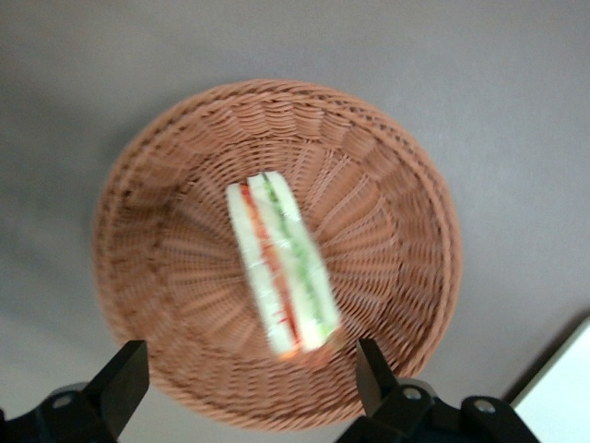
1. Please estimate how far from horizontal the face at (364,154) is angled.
60 degrees
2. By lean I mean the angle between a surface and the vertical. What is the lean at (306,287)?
33 degrees
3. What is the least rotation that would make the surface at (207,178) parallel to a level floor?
2 degrees
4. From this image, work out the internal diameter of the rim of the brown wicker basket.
27.1 cm
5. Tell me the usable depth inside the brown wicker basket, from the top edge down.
4.2 cm
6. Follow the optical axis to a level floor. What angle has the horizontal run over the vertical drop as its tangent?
14 degrees
